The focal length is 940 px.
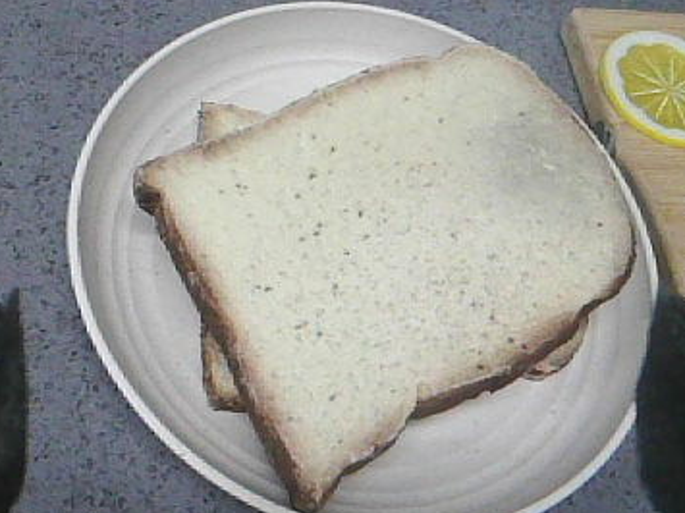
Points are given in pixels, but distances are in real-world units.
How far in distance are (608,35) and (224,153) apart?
19.6cm

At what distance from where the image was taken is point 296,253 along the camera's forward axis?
11.06 inches

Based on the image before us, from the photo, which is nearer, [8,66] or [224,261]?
[224,261]

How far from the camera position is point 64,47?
0.352 m

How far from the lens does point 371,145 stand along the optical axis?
0.972 ft

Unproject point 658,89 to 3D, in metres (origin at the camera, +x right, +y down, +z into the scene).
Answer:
(0.129, -0.068, 0.385)

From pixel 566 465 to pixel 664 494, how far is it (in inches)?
8.02

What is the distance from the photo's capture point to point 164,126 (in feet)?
1.095

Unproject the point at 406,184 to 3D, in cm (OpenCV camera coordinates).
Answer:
(2.0, -2.2, 29.3)

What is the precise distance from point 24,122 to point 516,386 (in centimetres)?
19.3

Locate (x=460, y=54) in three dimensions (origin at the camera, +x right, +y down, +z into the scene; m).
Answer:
(0.040, -0.068, 0.313)

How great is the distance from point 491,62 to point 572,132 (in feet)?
0.116

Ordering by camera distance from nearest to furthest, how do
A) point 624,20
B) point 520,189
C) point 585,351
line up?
point 520,189 < point 585,351 < point 624,20

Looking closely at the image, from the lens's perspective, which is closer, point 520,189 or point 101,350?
point 101,350

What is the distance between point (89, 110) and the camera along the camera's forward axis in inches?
13.43

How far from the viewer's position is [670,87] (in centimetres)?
38.7

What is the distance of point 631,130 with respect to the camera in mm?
374

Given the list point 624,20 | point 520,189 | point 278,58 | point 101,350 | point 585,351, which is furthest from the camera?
point 624,20

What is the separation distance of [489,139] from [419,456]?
102mm

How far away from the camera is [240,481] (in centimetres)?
27.4

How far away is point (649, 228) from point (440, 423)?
0.114 metres

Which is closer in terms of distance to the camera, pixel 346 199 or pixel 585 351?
pixel 346 199

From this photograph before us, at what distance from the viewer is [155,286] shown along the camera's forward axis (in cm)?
31.2
